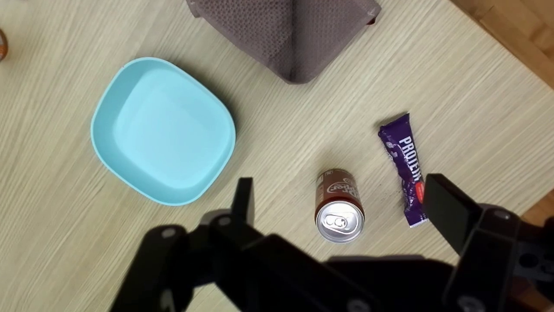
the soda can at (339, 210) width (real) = 5.1 centimetres
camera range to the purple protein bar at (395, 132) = 40.2 centimetres
